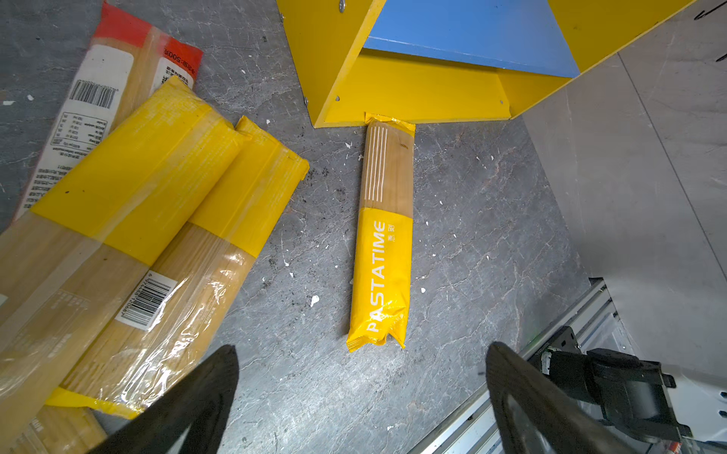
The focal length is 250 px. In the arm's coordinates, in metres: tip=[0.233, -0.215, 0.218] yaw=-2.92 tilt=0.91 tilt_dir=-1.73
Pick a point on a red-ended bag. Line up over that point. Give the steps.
Red-ended bag: at (105, 90)
Spot straight below the gripper: (275, 332)
Error right in the picture ≈ -0.175 m
Error up in the picture ≈ 0.193 m
Picture right, in the arm's axes = (cos(yaw), sin(yaw)) = (cos(-2.92), sin(-2.92)) = (-0.976, -0.220)
Picture up, in the arm's axes = (-sin(yaw), cos(yaw)) = (0.220, -0.976)
Move = error right · picture right + error up · picture up = -0.175 · (-0.976, -0.220) + 0.193 · (0.220, -0.976) = (0.213, -0.150) m
New position = tip + move = (0.233, -0.215) + (0.213, -0.150) = (0.446, -0.365) m
Distance to move = √(0.213² + (-0.150)²) = 0.261 m
Lined up before moving (within 0.02 m)? 0.261 ≥ 0.02, so no
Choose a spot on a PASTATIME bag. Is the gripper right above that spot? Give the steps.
PASTATIME bag: at (384, 251)
Spot straight below the gripper: (275, 332)
Error right in the picture ≈ 0.117 m
Error up in the picture ≈ 0.085 m
Picture right, in the arm's axes = (cos(yaw), sin(yaw)) = (cos(-2.92), sin(-2.92)) = (-0.976, -0.220)
Picture up, in the arm's axes = (-sin(yaw), cos(yaw)) = (0.220, -0.976)
Move = error right · picture right + error up · picture up = 0.117 · (-0.976, -0.220) + 0.085 · (0.220, -0.976) = (-0.095, -0.109) m
New position = tip + move = (0.233, -0.215) + (-0.095, -0.109) = (0.138, -0.324) m
Distance to move = √((-0.095)² + (-0.109)²) = 0.145 m
Lined up (within 0.02 m)? 0.145 ≥ 0.02, so no
